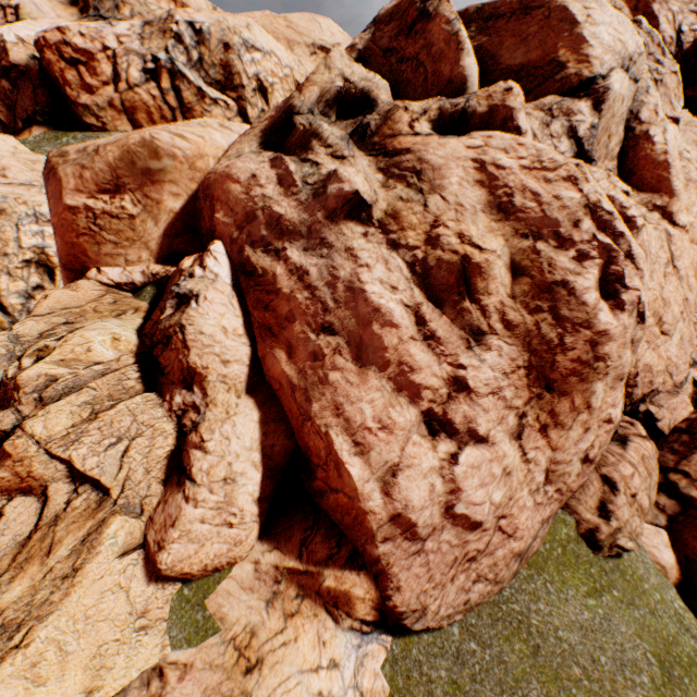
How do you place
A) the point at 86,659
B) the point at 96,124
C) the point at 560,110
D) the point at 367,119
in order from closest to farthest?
1. the point at 86,659
2. the point at 367,119
3. the point at 560,110
4. the point at 96,124

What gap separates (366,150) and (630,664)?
374 inches

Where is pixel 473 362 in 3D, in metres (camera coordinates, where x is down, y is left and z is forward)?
(0.20, -1.80, 5.03)

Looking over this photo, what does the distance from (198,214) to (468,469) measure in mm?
7099

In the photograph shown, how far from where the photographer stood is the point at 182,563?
5008 mm

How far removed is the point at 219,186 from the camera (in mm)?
6613

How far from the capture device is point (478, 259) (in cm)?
512

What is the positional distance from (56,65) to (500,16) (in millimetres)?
62827

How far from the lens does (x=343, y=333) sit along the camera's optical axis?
5.38 meters

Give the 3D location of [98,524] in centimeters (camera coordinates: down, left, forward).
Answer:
(259, 369, 514)

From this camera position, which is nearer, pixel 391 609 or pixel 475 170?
pixel 391 609

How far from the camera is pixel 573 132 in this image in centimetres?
718

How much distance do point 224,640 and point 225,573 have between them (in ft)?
2.67

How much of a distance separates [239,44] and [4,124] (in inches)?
1401

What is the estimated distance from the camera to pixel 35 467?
527 centimetres

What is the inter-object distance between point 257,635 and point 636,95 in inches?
549

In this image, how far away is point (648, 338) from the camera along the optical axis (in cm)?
748

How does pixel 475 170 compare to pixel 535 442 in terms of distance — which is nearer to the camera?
pixel 535 442

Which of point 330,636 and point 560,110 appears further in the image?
point 560,110

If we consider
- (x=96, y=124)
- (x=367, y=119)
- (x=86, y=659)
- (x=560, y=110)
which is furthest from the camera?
(x=96, y=124)

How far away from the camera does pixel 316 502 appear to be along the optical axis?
5879mm

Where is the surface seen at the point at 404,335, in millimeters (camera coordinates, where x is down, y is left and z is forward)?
(-181, -810, 5035)

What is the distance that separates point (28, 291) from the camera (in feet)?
57.7
